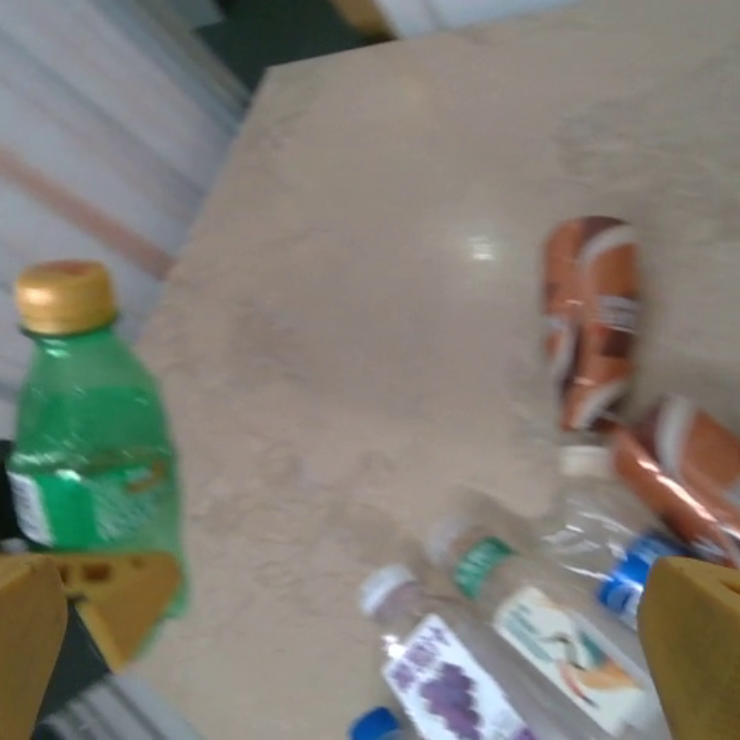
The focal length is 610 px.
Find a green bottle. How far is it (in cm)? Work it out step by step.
Pixel: (91, 466)
Opposite edges: (78, 261), (98, 549)
Apparent size = √((98 - 78)² + (549 - 261)²) = 289 px
Physical size ≈ 10.1 cm
Distance = focal length × physical size / apparent size = 610 × 10.1 / 289 = 21.3 cm
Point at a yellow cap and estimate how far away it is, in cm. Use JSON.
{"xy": [63, 296], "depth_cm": 19.5}
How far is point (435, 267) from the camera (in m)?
0.52
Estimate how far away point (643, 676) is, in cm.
28.1
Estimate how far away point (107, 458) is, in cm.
20.8
